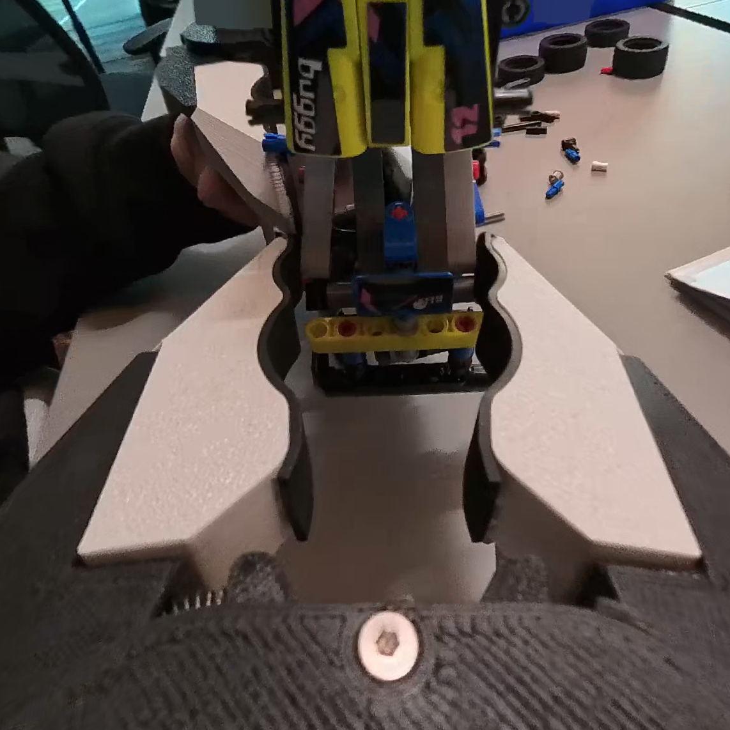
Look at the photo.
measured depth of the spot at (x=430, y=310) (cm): 12.6
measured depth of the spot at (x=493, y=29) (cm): 8.5
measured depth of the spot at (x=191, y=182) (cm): 25.0
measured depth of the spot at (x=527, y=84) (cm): 42.1
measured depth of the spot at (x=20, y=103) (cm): 126.6
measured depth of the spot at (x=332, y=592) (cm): 19.1
